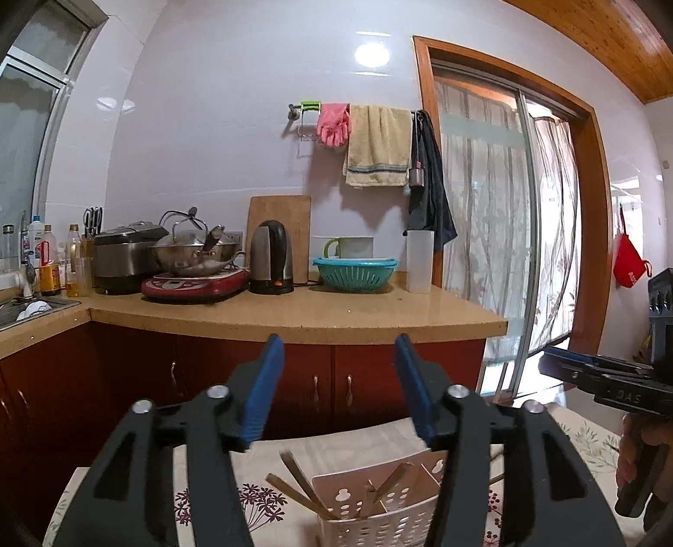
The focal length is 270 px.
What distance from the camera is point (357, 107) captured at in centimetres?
91.8

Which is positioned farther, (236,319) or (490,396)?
(490,396)

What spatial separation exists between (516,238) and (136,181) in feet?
6.873

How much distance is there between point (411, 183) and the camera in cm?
95.7

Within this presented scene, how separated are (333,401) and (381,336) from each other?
0.638ft

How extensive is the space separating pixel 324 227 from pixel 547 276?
1.472 m

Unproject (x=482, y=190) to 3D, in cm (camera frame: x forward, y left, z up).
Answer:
(128.9, -81.9, 46.5)

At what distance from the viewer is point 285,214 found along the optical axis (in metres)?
1.019

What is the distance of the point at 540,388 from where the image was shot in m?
1.346

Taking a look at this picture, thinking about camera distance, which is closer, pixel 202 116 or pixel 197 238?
pixel 197 238

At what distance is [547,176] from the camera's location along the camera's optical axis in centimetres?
127.4

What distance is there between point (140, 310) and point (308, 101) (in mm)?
1034

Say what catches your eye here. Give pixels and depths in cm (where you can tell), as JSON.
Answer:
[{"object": "glass sliding door", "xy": [500, 237]}, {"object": "wok", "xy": [197, 254], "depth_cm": 68.0}, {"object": "counter", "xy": [296, 315], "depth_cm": 59.1}, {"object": "white perforated utensil holder", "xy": [374, 528]}, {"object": "floral tablecloth", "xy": [262, 502]}]

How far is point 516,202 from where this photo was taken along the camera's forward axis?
128.2 cm

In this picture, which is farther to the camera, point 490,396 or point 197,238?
point 490,396

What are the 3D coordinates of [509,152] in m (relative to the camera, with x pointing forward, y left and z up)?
(1.255, -1.051, 0.735)

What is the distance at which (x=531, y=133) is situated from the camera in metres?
1.128

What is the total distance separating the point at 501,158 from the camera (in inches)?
49.77
